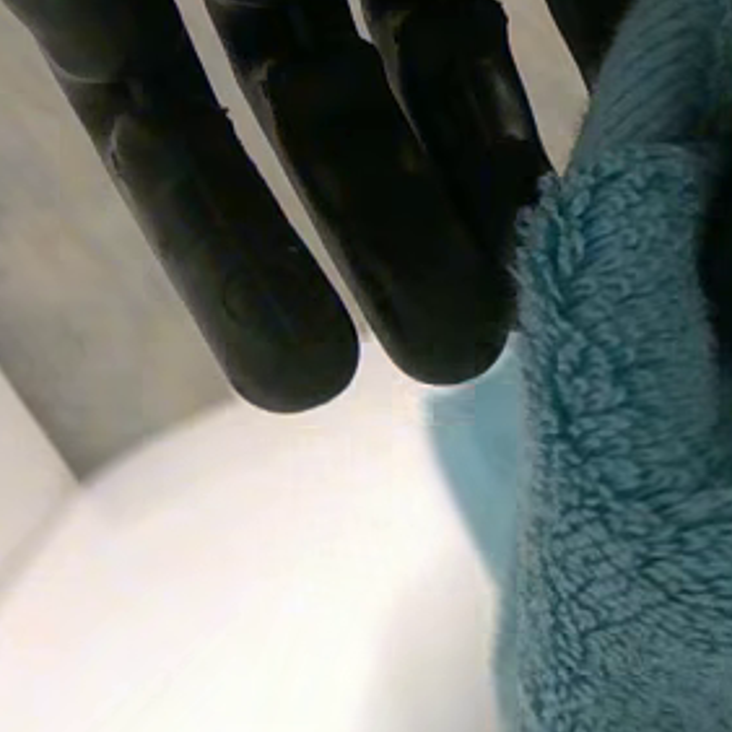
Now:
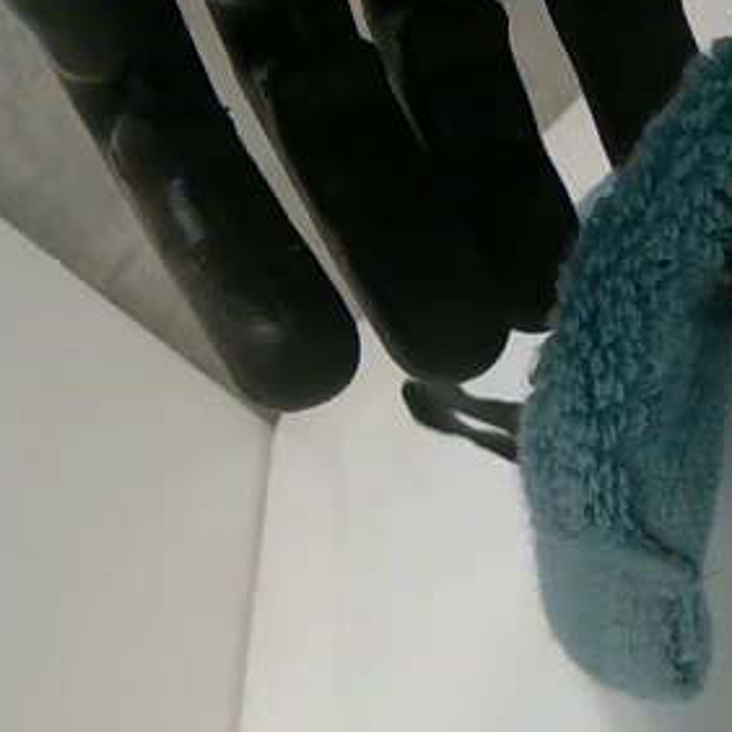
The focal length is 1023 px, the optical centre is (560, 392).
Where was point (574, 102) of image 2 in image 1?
hidden
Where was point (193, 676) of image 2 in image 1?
out of view
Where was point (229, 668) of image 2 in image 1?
out of view
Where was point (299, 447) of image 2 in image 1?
[86, 522]
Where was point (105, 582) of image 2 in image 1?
out of view
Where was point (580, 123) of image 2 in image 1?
hidden
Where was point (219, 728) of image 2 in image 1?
out of view
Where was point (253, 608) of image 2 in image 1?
out of view
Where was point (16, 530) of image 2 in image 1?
out of view
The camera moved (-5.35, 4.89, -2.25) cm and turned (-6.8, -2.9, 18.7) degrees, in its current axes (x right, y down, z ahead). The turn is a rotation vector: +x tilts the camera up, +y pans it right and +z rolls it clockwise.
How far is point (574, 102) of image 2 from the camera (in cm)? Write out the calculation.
Match in image 1: hidden, so can't triangulate
Estimated depth ≈ 67.2 cm
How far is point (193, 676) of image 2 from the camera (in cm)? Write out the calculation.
Match in image 1: out of view, so can't triangulate
Estimated depth ≈ 43.7 cm
